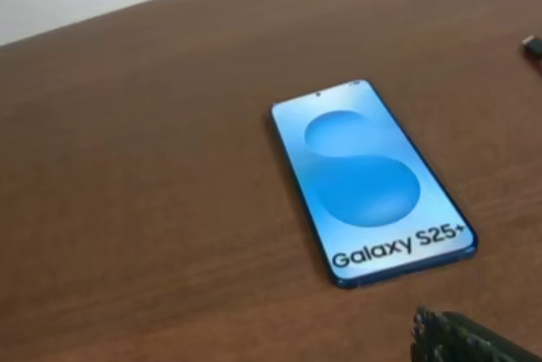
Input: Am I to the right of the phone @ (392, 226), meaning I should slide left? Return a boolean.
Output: False
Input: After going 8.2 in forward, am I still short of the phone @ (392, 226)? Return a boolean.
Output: False
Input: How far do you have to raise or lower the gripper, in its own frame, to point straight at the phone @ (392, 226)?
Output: Down by 3.0 in
